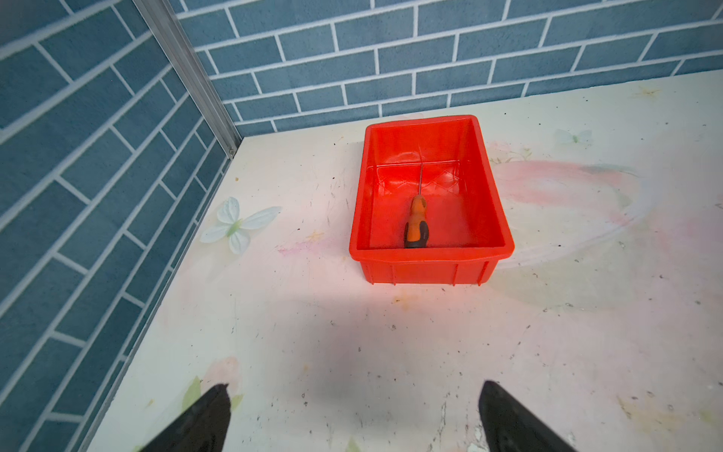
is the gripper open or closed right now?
Open, fingers apart
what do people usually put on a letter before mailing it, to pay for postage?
A stamp
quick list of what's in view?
A red bin with an orange-and-black screwdriver in it, a pale stained table with a butterfly print, blue brick-pattern walls and two dark gripper fingers.
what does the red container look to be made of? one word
Plastic
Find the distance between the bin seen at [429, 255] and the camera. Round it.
roughly 8 inches
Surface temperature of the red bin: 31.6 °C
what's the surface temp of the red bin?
31.6 °C
